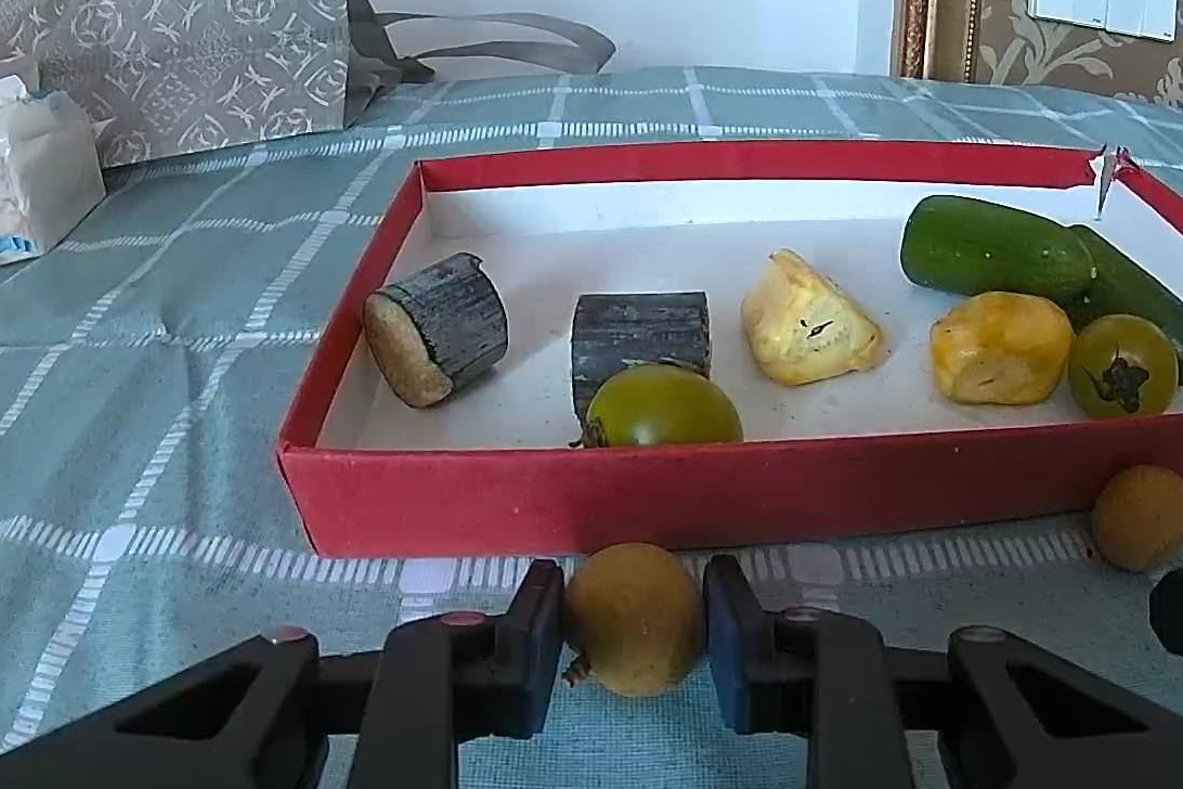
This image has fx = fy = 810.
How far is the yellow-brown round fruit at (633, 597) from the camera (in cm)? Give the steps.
Physical size: about 2.8 cm
Endpoints: (633, 543), (633, 696)
Apparent size = 696 - 543 = 153 px
Distance = focal length * physical size / apparent size = 810 * 2.8 / 153 = 14.8 cm
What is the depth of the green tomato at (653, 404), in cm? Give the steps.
Physical size: about 3.2 cm
Endpoints: (588, 407), (730, 401)
Apparent size = sqrt((730 - 588)^2 + (407 - 401)^2) = 142 px
Distance = focal length * physical size / apparent size = 810 * 3.2 / 142 = 18.3 cm
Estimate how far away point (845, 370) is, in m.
0.23
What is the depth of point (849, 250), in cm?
30.5
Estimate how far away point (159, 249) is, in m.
0.34
